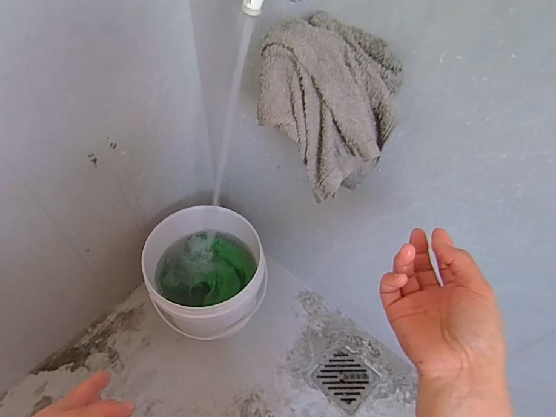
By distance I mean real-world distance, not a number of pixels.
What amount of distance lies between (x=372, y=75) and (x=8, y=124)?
417 mm

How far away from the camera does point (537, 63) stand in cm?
31.5

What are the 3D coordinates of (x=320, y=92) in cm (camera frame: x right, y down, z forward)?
(3.9, -11.2, 36.9)

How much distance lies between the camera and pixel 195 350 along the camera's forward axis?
2.280ft

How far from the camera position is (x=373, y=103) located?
1.256ft

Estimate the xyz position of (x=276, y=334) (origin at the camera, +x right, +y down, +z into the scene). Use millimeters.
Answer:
(-6, 260, 728)

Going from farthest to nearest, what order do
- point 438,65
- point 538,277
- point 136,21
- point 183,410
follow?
point 183,410 → point 136,21 → point 538,277 → point 438,65

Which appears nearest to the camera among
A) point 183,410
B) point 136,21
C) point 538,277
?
point 538,277

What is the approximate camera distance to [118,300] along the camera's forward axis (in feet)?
2.471

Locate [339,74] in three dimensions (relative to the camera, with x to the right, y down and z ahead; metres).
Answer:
(0.055, -0.126, 0.363)

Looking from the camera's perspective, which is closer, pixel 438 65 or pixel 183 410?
pixel 438 65

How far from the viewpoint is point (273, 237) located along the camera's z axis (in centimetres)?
76.9

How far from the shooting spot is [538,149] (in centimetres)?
35.1

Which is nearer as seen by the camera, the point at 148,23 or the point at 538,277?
the point at 538,277

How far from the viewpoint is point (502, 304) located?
18.74 inches

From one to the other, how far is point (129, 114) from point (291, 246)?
0.397 meters

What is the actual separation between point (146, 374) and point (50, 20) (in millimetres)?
600

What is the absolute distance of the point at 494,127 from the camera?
36.3cm

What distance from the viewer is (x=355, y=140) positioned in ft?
1.242

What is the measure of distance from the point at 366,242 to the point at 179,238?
35.7cm

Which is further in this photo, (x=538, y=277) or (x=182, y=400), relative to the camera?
(x=182, y=400)

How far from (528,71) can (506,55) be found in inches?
0.80

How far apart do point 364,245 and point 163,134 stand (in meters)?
0.383
